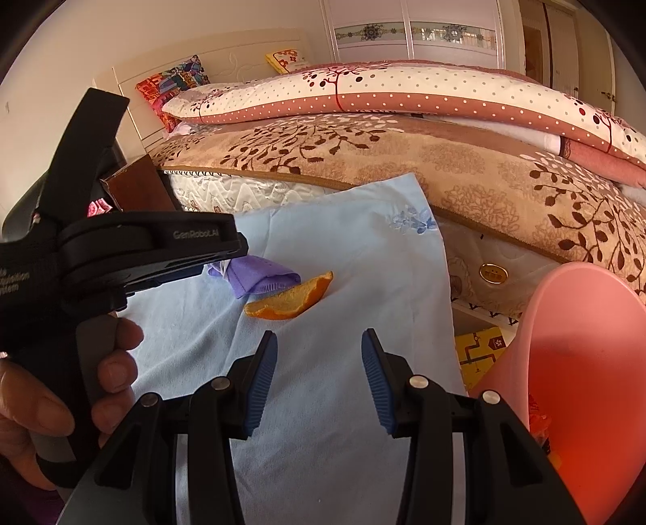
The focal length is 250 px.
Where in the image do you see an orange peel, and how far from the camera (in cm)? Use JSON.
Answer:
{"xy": [290, 298], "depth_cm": 18.4}

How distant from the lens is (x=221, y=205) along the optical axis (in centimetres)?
62.0

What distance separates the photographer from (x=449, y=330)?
159 millimetres

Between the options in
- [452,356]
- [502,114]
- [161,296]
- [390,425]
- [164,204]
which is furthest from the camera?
[164,204]

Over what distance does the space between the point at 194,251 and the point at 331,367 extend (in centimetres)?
10.6

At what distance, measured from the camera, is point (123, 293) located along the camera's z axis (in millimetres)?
92

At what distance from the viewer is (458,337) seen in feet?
1.143

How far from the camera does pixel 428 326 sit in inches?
6.11

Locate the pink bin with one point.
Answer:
(586, 364)

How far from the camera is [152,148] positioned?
0.981m

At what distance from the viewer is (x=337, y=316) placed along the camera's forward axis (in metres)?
0.167

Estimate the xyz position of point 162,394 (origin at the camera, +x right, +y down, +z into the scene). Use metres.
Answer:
(-0.123, 0.093, 0.148)

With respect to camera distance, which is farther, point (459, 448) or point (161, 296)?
point (161, 296)

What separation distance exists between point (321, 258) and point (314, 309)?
6.0 cm

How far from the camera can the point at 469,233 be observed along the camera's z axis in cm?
28.6

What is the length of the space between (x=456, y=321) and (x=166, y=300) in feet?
1.382

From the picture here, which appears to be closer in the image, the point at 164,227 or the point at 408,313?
the point at 164,227

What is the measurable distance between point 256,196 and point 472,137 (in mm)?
448

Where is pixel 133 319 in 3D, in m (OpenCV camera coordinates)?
(-0.202, 0.049, 0.209)
